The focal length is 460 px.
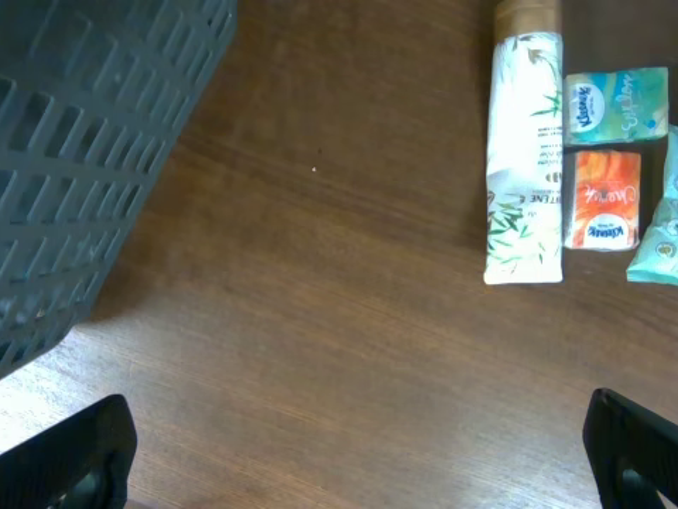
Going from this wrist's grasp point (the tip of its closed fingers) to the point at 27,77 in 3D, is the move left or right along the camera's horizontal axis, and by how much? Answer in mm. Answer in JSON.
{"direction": "left", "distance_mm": 127}

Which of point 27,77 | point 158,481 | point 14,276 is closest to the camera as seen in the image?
point 27,77

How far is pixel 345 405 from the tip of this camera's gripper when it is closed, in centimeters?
30.9

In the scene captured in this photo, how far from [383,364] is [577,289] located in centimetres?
17.3

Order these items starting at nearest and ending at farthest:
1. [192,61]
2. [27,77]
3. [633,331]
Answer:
[27,77], [192,61], [633,331]

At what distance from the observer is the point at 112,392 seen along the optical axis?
402mm

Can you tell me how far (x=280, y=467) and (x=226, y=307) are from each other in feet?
0.48

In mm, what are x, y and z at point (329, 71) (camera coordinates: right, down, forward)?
(-7, -149, 375)

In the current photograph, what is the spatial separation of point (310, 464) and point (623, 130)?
0.37 meters

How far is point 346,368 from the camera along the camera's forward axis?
1.271 ft

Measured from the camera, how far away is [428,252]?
37.7cm

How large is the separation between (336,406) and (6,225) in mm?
269

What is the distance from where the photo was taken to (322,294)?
0.39 metres

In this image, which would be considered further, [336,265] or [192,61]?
[336,265]

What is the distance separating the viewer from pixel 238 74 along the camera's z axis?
1.246 ft

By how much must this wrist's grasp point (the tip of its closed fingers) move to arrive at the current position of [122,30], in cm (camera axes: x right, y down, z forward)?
(-11.0, -14.3, 13.3)

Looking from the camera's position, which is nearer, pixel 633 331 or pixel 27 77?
pixel 27 77

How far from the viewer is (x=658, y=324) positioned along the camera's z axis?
1.203 ft

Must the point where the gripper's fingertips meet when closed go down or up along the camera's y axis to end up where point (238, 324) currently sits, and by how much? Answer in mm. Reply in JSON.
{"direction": "down", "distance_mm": 25}

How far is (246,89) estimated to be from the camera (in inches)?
14.96

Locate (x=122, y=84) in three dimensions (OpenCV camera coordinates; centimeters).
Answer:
(-11.6, -9.1, 25.2)

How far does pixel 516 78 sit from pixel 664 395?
0.29m

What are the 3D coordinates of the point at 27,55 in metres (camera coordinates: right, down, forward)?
(-0.119, -0.076, 0.181)

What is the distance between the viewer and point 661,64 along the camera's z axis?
0.36m

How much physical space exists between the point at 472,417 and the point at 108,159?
33.4cm

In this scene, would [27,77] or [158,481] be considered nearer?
[27,77]

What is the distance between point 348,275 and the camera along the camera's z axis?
1.256 ft
